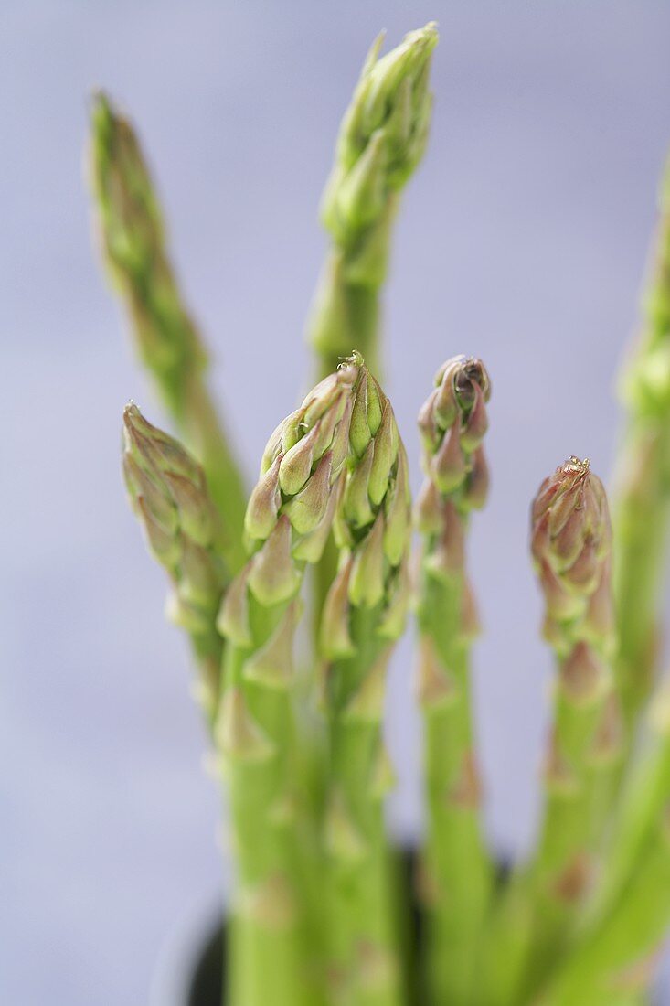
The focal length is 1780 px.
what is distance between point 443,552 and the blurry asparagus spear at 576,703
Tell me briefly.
Just about 3.6 cm.

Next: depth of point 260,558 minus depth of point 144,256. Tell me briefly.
-4.1 cm.

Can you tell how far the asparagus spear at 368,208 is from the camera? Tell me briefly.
About 24.4 cm.

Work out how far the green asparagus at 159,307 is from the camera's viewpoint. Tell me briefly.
Maybe 27.1 cm.

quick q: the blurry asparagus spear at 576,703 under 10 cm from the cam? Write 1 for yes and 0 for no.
0

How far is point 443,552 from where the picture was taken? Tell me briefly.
I'd estimate 24.3 cm.

